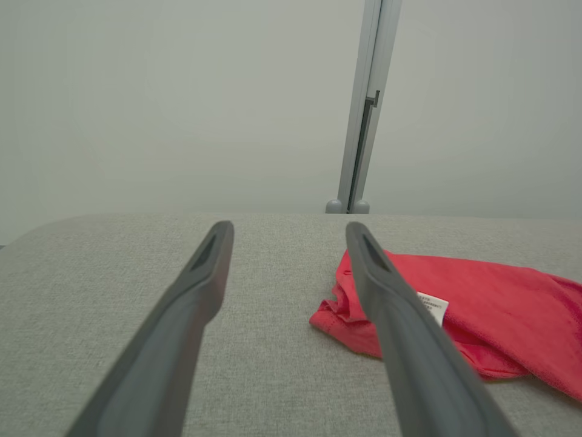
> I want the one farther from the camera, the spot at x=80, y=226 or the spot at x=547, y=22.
The spot at x=547, y=22.
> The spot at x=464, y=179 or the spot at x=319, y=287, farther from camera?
The spot at x=464, y=179.
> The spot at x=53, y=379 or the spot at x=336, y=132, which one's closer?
The spot at x=53, y=379.
